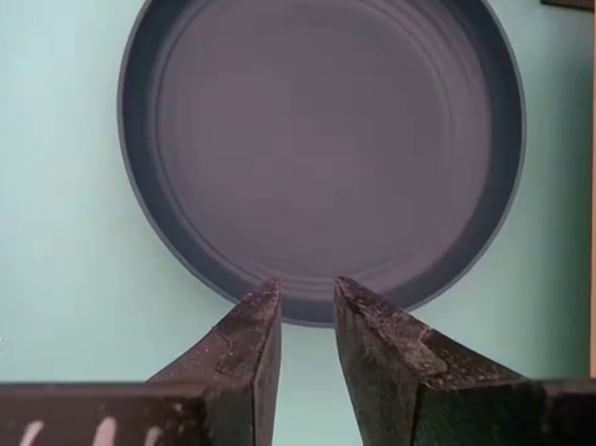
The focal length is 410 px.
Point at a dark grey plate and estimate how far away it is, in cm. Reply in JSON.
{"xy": [321, 110], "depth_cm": 20.4}
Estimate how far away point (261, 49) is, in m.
0.197
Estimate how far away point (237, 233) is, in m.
0.192
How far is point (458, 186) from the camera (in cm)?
21.5
